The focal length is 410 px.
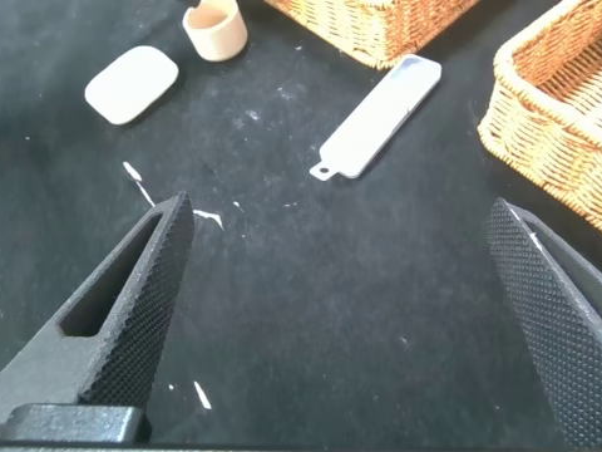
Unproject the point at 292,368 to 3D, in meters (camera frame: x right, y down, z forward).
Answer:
(-0.005, 0.091, 0.260)

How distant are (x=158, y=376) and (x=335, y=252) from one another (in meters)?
0.148

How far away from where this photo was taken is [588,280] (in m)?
0.088

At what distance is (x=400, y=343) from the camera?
0.252 meters

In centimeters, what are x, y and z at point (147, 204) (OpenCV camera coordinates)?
(-13.1, -1.9, 35.0)

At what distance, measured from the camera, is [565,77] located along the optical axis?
1.006 ft

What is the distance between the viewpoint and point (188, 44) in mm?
440

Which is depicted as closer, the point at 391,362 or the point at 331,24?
the point at 391,362

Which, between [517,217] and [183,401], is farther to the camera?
[183,401]

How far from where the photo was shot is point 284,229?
0.309 m

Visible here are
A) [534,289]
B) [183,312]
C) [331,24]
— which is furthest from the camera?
[331,24]

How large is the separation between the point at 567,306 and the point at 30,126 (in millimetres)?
501

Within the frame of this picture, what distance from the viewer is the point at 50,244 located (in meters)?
0.352

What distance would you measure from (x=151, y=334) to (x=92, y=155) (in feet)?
1.158

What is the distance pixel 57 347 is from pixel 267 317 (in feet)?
0.682

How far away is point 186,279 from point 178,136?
145 millimetres

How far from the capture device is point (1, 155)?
0.419 m

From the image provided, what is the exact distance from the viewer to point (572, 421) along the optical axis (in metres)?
0.081

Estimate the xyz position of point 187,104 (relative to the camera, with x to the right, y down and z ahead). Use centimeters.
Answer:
(-11.0, -11.7, 39.7)

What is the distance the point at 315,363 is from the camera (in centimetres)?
25.8

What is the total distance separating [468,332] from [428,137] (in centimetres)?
15.2

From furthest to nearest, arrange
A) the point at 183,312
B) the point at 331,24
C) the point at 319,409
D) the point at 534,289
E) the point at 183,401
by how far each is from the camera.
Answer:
the point at 331,24 → the point at 183,312 → the point at 183,401 → the point at 319,409 → the point at 534,289

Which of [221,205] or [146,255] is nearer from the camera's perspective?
[146,255]
